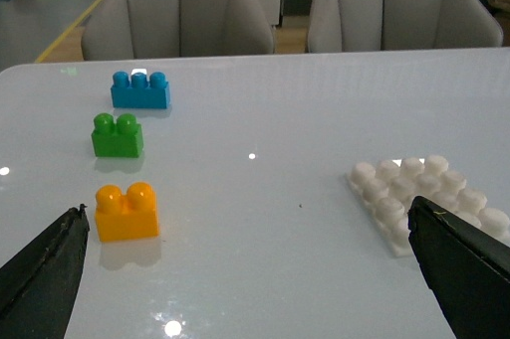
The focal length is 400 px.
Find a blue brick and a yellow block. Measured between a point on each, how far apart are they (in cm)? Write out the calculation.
Blue brick: at (139, 88), depth: about 66.0 cm
Yellow block: at (127, 211), depth: about 40.6 cm
Offset in the image plane: about 14.6 cm
Depth offset = 66.0 - 40.6 = 25.4 cm
Distance = sqrt(offset in the image plane^2 + depth offset^2) = sqrt(14.6^2 + 25.4^2) = 29.3 cm
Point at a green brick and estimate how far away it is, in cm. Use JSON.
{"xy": [119, 134], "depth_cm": 53.4}
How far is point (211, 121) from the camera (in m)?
0.637
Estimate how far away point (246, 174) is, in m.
0.518
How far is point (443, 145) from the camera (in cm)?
56.2
